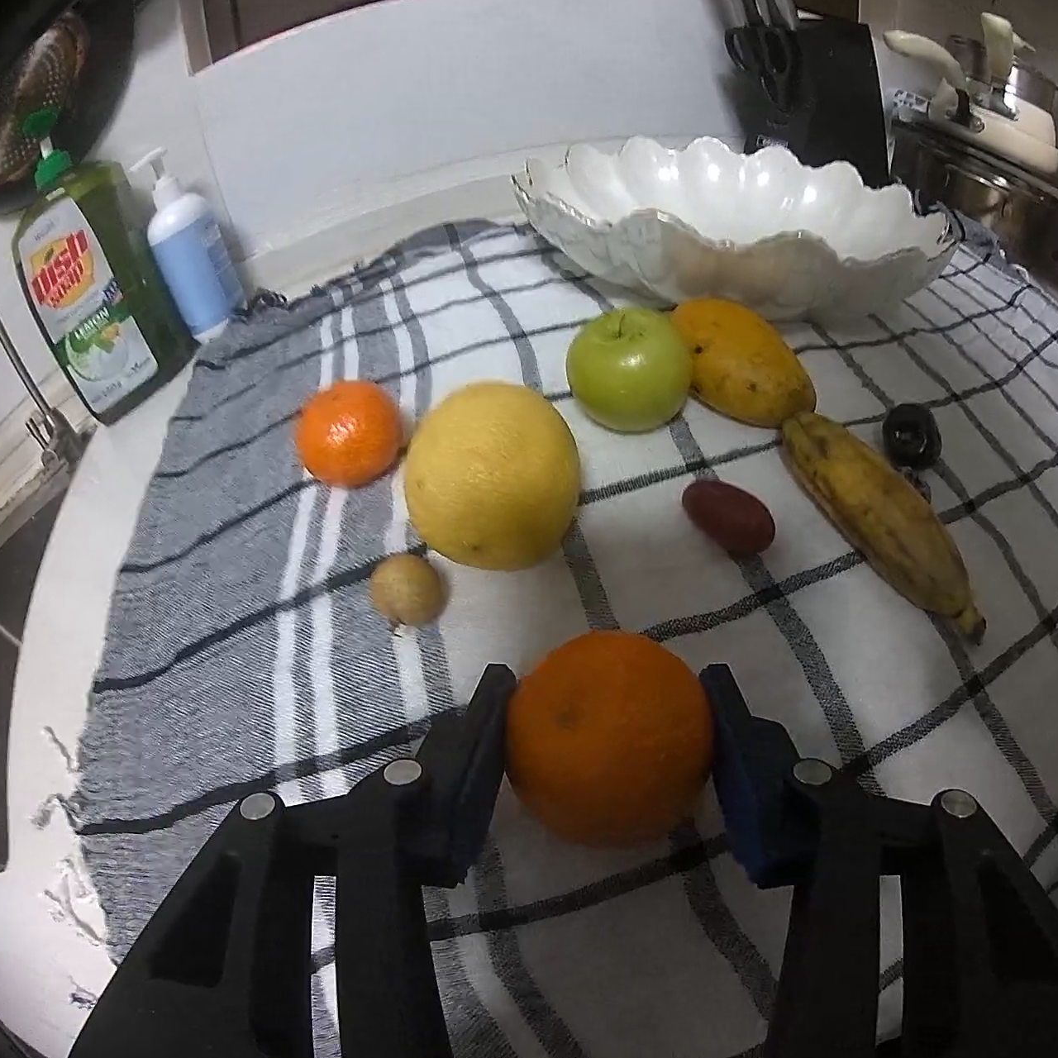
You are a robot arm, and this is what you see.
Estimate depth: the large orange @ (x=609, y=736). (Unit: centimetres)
8.9 cm from the camera.
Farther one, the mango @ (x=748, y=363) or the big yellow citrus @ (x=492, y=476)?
The mango, it's more distant.
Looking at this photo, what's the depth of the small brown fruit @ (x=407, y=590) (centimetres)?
The camera is 14.2 cm from the small brown fruit @ (x=407, y=590).
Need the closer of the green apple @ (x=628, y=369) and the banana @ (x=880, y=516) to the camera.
The banana, by the look of it.
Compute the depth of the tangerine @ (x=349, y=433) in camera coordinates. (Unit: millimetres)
Its depth is about 171 mm.
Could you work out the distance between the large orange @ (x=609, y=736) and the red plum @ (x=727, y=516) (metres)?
Approximately 0.090 m.
